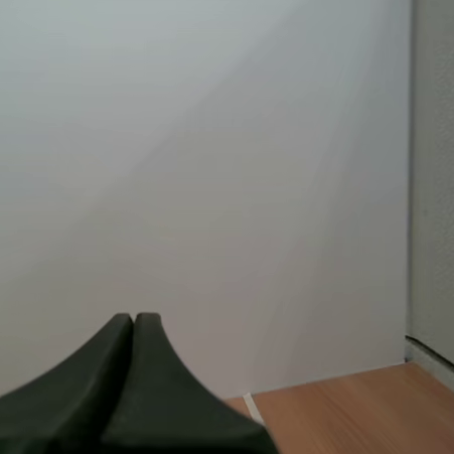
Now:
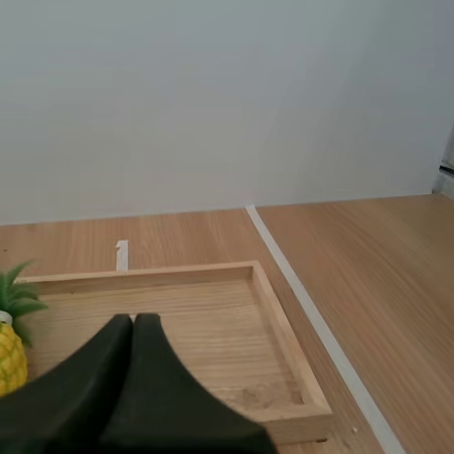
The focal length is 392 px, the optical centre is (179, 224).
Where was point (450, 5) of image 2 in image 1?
[375, 225]
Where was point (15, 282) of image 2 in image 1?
out of view
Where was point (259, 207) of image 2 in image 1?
[254, 395]
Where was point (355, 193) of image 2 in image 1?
[338, 371]
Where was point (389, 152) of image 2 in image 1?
[358, 334]
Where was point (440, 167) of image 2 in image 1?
[406, 337]
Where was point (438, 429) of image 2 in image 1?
out of view
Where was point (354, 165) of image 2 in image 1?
[331, 348]
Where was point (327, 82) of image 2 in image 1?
[293, 288]
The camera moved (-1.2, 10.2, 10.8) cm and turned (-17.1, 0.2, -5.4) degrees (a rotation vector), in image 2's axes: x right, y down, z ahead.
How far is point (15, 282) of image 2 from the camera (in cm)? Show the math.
In image 1: out of view, so can't triangulate
Depth ~ 33.9 cm
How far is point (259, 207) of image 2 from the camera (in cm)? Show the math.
In image 1: (254, 395)
Lens distortion: small
Without the rotation = (254, 395) rotated by (17.1, -0.2, 5.4) degrees = (237, 274)
Parallax in y = 274 - 207 = 67 px
Pixels from centre = 274 - 224 = 50 px
Depth = (focal length * move down - pixels from centre * move ahead) / parallax = (392 * 10.2 - 50 * 10.8) / 67 = (3998.4 - 540) / 67 = 3458.4 / 67 = 51.6 cm
